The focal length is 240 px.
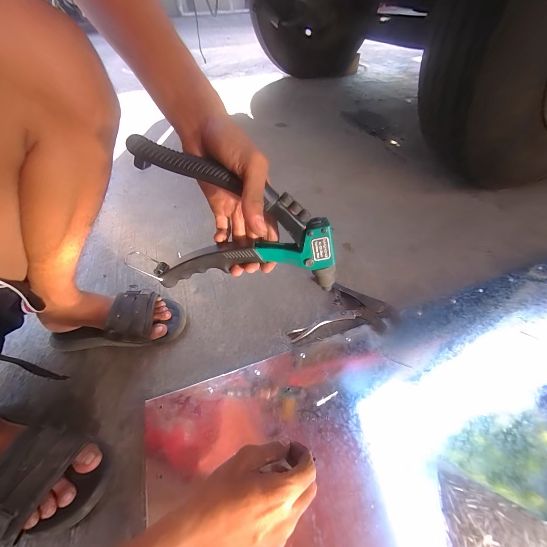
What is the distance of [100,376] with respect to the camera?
1.491 feet

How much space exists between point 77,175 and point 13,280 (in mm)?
156

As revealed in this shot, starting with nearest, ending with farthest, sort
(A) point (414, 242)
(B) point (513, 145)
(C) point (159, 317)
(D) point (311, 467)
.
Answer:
(D) point (311, 467) → (C) point (159, 317) → (A) point (414, 242) → (B) point (513, 145)

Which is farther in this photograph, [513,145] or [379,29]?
[379,29]

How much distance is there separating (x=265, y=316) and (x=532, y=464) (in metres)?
0.45

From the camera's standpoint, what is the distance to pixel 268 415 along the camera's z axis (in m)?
0.38

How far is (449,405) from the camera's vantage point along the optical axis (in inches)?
15.12

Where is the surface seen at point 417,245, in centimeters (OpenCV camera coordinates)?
(38.2, -7.5, 64.6)

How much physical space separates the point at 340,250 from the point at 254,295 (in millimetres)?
270

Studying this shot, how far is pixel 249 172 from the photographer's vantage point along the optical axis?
0.20 m

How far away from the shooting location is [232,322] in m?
0.52

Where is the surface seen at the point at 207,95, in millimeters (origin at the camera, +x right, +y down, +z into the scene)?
(-58, -158, 216)

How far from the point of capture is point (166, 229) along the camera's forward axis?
2.407 ft

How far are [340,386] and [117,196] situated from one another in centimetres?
90.1

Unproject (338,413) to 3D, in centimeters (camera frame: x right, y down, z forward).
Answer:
(10.1, 21.6, 37.7)

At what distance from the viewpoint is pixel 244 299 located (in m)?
0.56

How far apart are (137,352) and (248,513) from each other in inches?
14.34

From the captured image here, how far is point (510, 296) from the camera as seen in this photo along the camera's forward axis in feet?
1.67

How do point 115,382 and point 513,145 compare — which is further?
point 513,145

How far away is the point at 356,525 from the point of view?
0.30 metres

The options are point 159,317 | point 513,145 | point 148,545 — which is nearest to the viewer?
point 148,545

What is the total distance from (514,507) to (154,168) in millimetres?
1194

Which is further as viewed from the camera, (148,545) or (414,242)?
(414,242)
